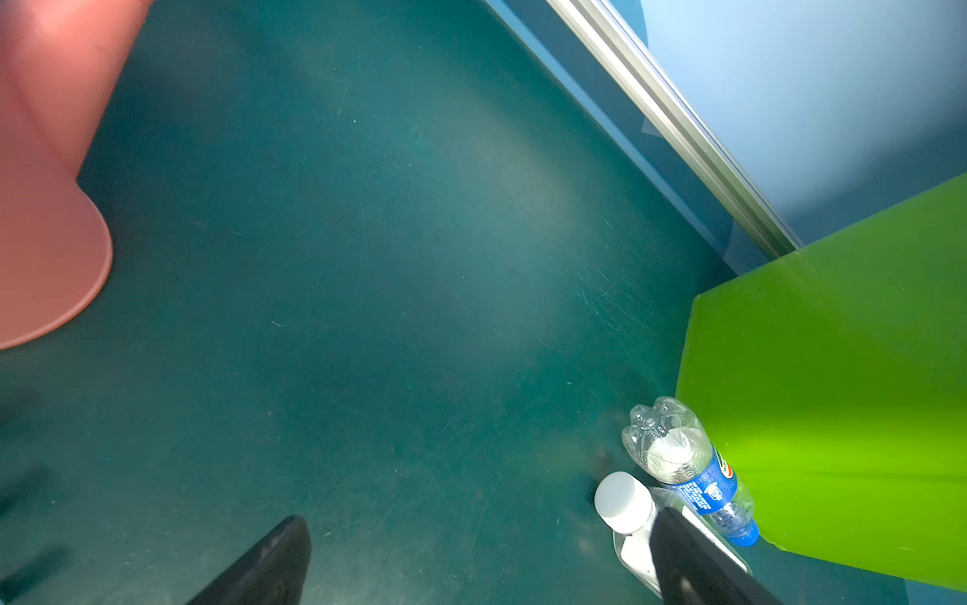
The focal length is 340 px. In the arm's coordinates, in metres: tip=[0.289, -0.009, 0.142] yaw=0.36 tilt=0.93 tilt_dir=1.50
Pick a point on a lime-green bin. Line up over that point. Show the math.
Lime-green bin: at (838, 367)
Going straight down, the gripper lands at: (366, 491)
Gap right in the picture ≈ 0.314 m
Gap up in the picture ≈ 0.075 m
Picture right, in the arm's axes = (cos(yaw), sin(yaw)) = (cos(0.36), sin(0.36)) = (0.936, 0.352)
Picture up, in the arm's axes = (-sin(yaw), cos(yaw)) = (-0.352, 0.936)
Move = gap right × picture right + gap up × picture up = 0.314 × (0.936, 0.352) + 0.075 × (-0.352, 0.936) = (0.268, 0.181) m
Goal = tip + move = (0.289, -0.009) + (0.268, 0.181) = (0.557, 0.172) m
Length of the move = √(0.268² + 0.181²) = 0.323 m
Lined up before the move (within 0.02 m)? 0.323 ≥ 0.02, so no
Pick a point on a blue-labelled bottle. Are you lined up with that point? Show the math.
Blue-labelled bottle: at (685, 467)
Going straight down, the gripper lands at: (366, 491)
Gap right in the picture ≈ 0.238 m
Gap up in the picture ≈ 0.009 m
Picture right, in the arm's axes = (cos(yaw), sin(yaw)) = (cos(0.36), sin(0.36)) = (0.936, 0.352)
Picture up, in the arm's axes = (-sin(yaw), cos(yaw)) = (-0.352, 0.936)
Move = gap right × picture right + gap up × picture up = 0.238 × (0.936, 0.352) + 0.009 × (-0.352, 0.936) = (0.220, 0.092) m
Goal = tip + move = (0.289, -0.009) + (0.220, 0.092) = (0.509, 0.083) m
Length of the move = √(0.220² + 0.092²) = 0.238 m
Lined up (within 0.02 m)? 0.238 ≥ 0.02, so no
